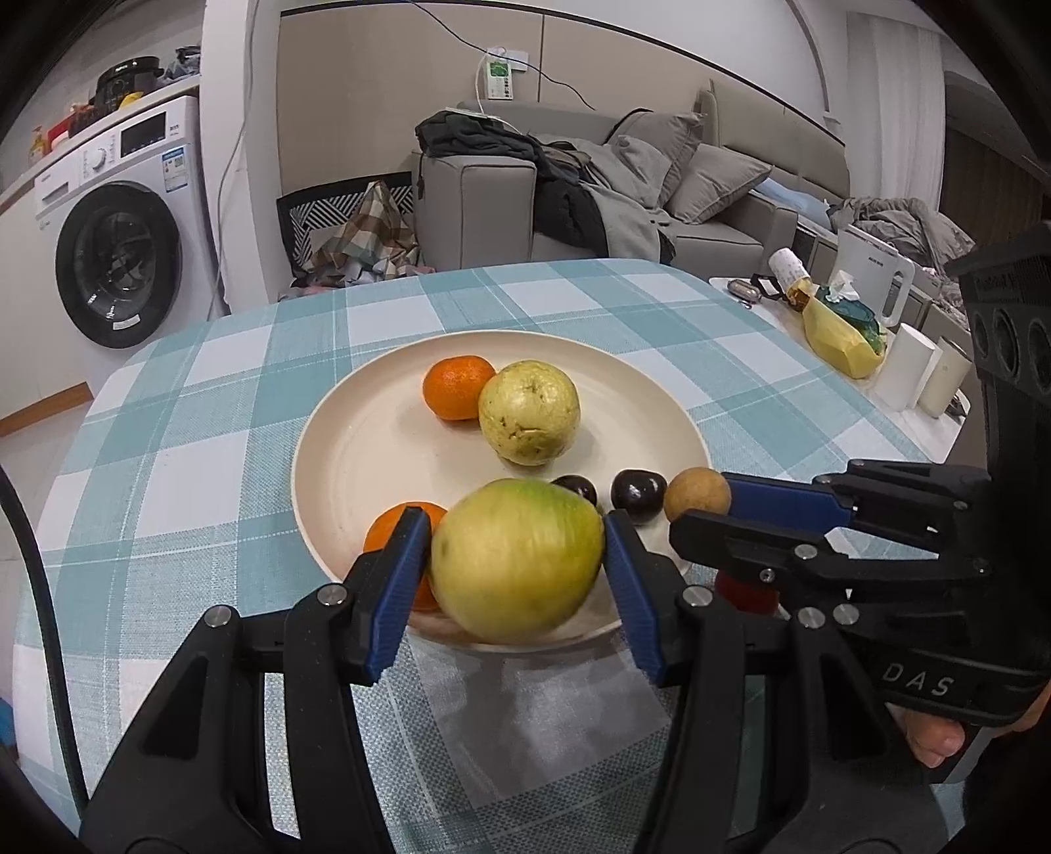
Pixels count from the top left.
**Which direction, right or left, gets the large green-yellow citrus over to the small tan longan? Return JSON.**
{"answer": "right"}

**As the image shows it, is the small tan longan left or right of the yellow guava? Return JSON.**
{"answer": "right"}

**Does the yellow guava come in wider than 4 in? Return JSON.**
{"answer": false}

**To get to the mandarin, which way along the depth axis does the large green-yellow citrus move, closer to the camera or farther from it? Return JSON.**
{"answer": "farther"}

**The mandarin won't move. To reach it, does the large green-yellow citrus go up or down in the image? Return JSON.**
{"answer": "up"}

**With respect to the cream plate at (368, 447), what is the relative position of the small tan longan at (695, 493) along the camera's left/right, up/down and forward/back axes? Measure in inches. No need to be exact. Use signs: + is right and up and forward. Return JSON.**
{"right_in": 5, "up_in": 0, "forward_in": -3}

**Which way, up or down in the image, would the large green-yellow citrus have to slide to end up at the yellow guava? Return JSON.**
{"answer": "up"}

